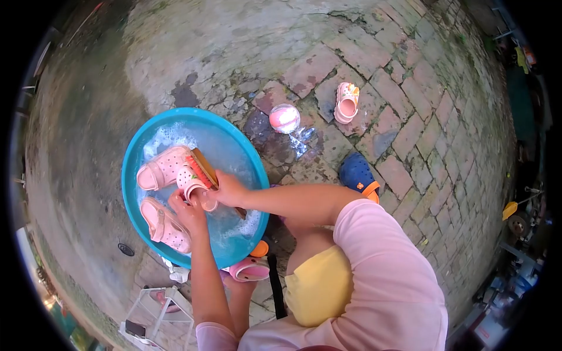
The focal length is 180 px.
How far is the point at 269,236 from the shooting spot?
61.2 cm

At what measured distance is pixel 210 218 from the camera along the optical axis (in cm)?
46.8

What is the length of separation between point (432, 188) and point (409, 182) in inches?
7.79

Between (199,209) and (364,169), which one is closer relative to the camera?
(199,209)

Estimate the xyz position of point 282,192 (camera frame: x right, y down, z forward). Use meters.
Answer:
(-0.004, 0.041, 0.346)

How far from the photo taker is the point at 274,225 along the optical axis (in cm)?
61.0

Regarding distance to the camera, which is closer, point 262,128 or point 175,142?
point 175,142

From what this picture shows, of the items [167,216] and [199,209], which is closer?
[199,209]

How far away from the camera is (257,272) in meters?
0.59

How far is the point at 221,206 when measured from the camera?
46.0 centimetres

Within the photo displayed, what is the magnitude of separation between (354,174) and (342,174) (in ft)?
0.14

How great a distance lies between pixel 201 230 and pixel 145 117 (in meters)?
0.49

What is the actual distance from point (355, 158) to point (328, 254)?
40.3cm

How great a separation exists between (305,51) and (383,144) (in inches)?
17.59

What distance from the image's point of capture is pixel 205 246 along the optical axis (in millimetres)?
348

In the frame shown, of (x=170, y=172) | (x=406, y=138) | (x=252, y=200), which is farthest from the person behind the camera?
(x=406, y=138)

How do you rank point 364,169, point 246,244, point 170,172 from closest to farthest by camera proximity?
point 170,172, point 246,244, point 364,169

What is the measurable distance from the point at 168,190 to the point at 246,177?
24.1 centimetres

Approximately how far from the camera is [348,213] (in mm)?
247

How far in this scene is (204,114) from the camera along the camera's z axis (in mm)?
384

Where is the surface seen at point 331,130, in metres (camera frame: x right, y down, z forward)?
(0.161, -0.140, 0.584)

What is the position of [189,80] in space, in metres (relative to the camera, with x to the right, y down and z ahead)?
(-0.330, -0.317, 0.502)

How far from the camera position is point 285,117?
0.49 metres
